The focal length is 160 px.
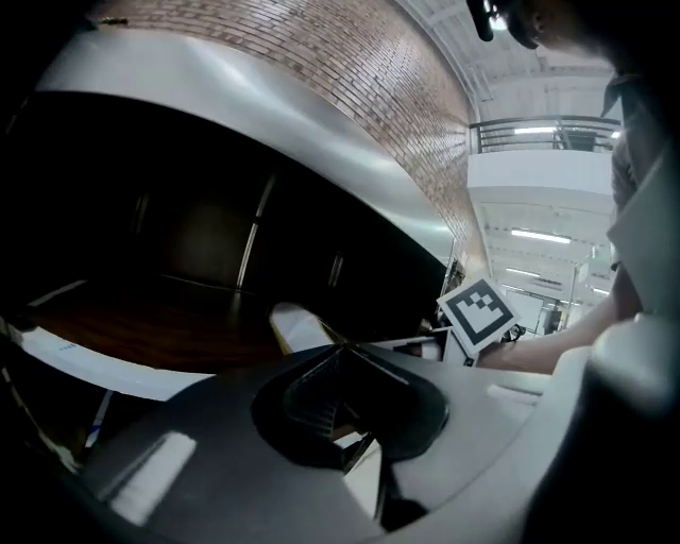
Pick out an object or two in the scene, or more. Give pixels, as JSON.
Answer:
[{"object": "slipper", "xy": [298, 325]}]

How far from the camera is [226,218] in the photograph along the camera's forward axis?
0.409 meters

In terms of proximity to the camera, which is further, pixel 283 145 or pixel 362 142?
pixel 362 142

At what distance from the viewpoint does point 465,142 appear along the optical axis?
169.6 cm

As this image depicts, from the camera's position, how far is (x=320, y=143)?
0.378ft

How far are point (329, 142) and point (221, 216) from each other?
0.444 metres

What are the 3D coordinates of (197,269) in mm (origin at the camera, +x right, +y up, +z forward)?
(-424, 1, 380)

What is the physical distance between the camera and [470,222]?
212.5 centimetres

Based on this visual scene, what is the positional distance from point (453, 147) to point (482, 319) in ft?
7.720

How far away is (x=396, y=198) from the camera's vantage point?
0.185m

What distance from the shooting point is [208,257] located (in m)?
0.397

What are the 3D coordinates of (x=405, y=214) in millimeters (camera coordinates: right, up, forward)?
(88, 76, 203)

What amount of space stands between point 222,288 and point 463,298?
1.873ft

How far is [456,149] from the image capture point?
4.851 feet

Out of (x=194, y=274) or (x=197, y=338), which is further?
(x=194, y=274)

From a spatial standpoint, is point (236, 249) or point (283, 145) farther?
point (236, 249)

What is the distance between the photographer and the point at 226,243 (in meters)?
0.422

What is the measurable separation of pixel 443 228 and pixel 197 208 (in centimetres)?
63.4
